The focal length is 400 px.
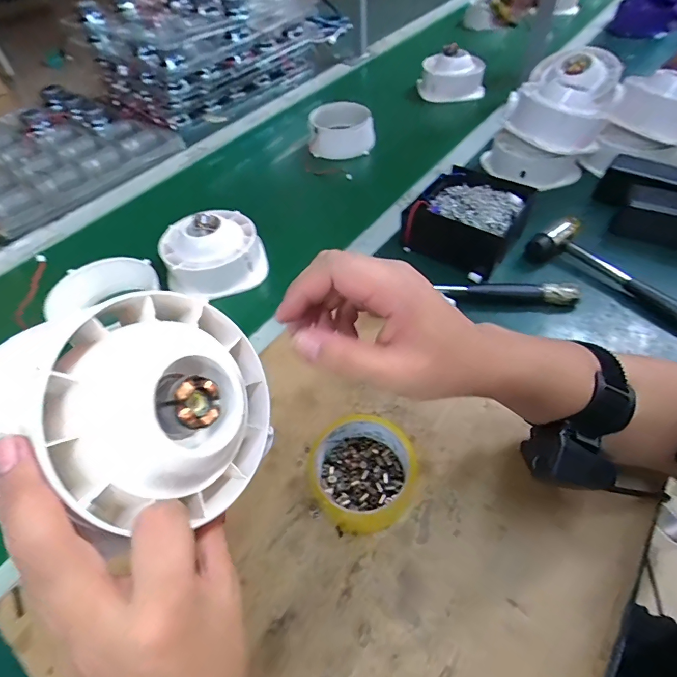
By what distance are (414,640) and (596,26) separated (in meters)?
1.490

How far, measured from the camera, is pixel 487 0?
0.875 metres

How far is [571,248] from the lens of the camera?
52.6cm

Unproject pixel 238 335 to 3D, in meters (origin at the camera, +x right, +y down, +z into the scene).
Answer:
(-0.065, -0.002, 0.264)

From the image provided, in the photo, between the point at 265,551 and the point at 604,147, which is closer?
the point at 265,551

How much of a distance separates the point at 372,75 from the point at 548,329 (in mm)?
908

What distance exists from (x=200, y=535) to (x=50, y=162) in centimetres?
84.1

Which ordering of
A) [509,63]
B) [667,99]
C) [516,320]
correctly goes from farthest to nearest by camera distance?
[509,63] > [667,99] > [516,320]

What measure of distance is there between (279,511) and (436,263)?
38.6 cm

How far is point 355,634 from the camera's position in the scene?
304 mm

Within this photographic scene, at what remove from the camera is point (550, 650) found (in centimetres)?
28.9

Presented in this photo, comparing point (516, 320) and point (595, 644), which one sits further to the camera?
point (516, 320)

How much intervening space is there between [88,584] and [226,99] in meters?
1.012

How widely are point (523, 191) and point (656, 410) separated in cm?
33.8

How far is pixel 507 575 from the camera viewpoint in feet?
1.047

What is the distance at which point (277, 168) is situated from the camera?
1.167m

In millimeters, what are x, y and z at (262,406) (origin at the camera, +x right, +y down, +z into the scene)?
(-51, 46, 270)

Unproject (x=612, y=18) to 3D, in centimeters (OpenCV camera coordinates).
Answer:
(70.1, -82.0, 102.7)

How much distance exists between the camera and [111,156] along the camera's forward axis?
0.763 meters

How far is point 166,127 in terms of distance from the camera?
81.2cm

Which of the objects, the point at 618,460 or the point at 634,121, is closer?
the point at 618,460

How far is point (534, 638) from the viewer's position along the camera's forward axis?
29.4 centimetres

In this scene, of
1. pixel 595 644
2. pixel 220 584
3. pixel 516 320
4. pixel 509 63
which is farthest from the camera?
pixel 509 63
